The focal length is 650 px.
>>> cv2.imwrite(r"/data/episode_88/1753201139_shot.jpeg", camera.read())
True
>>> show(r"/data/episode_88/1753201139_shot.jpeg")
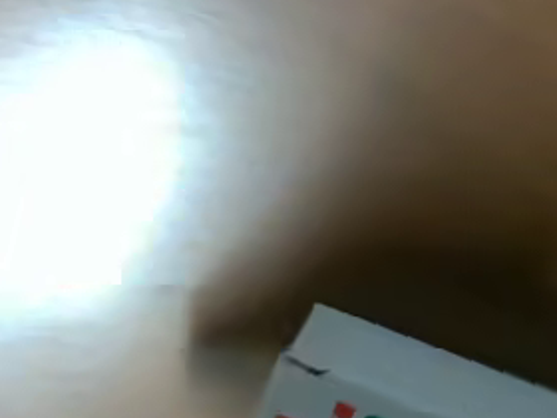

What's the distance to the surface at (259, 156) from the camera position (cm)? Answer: The depth is 10.7 centimeters.
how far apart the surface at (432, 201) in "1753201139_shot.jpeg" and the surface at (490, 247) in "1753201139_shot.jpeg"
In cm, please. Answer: It's about 1.2 centimeters.
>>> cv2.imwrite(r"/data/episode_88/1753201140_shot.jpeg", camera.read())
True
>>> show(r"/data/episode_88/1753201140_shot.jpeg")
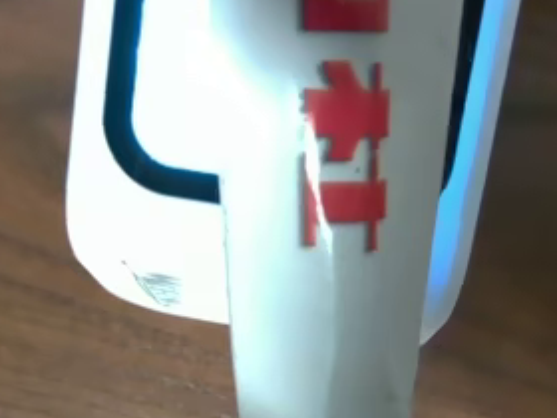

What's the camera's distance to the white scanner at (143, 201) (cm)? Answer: 14.0 centimeters from the camera.
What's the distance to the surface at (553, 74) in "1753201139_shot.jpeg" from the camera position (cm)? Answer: The camera is 9.4 centimeters from the surface at (553, 74) in "1753201139_shot.jpeg".
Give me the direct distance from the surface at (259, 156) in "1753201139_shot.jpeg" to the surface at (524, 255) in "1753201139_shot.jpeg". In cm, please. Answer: Around 4.6 centimeters, point to point.
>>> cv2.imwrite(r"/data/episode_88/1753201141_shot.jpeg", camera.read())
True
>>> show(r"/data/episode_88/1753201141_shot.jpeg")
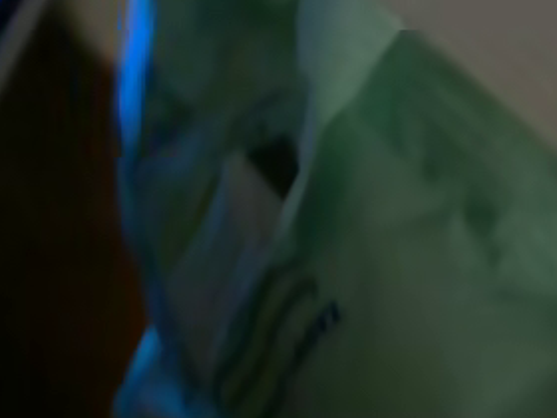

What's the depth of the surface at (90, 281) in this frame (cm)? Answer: Looks like 29.0 centimeters.
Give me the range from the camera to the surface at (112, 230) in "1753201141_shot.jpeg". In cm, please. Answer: Maybe 30.4 centimeters.
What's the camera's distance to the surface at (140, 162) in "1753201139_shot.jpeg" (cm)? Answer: The camera is 11.2 centimeters from the surface at (140, 162) in "1753201139_shot.jpeg".
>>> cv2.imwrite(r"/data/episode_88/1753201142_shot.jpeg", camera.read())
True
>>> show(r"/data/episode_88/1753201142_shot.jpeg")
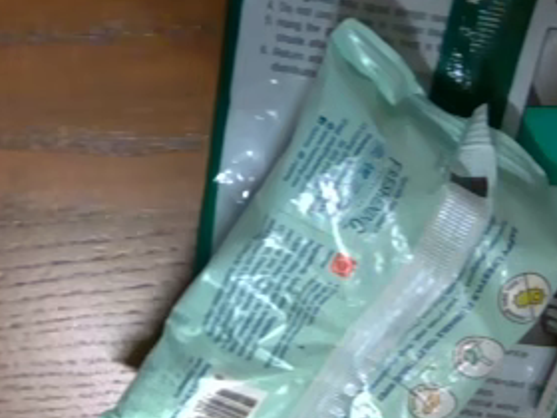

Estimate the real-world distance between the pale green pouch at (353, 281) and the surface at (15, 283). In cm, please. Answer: The distance is about 10.0 centimeters.
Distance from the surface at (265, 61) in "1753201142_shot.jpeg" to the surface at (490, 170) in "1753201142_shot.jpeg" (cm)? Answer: About 6.1 centimeters, straight-line.
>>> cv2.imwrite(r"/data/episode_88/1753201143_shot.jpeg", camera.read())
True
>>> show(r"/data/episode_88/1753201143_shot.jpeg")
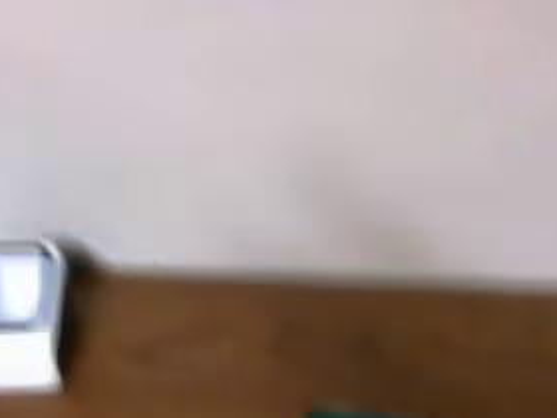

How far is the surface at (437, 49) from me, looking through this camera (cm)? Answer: The depth is 51.6 centimeters.
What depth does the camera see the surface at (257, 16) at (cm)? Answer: That's 50.5 centimeters.
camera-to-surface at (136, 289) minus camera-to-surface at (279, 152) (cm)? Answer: Close to 9.9 centimeters.
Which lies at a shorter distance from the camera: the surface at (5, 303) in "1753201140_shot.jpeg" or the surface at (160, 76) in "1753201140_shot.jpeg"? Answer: The surface at (160, 76) in "1753201140_shot.jpeg" sits closer.
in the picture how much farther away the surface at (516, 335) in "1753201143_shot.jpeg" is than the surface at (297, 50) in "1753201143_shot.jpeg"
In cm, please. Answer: 13.4 centimeters behind.
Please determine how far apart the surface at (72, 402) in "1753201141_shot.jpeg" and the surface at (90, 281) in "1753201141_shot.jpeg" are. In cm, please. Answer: I'd say 5.3 centimeters.
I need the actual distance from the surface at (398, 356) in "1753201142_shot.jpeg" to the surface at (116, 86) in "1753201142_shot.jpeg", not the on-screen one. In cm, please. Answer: It comes to 10.2 centimeters.
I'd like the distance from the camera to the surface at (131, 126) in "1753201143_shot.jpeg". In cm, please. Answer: Roughly 58.2 centimeters from the viewpoint.
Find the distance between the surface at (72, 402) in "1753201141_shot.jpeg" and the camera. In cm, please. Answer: I'd estimate 27.0 centimeters.
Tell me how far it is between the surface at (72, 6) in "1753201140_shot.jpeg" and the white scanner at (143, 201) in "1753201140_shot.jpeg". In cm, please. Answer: Looks like 11.3 centimeters.
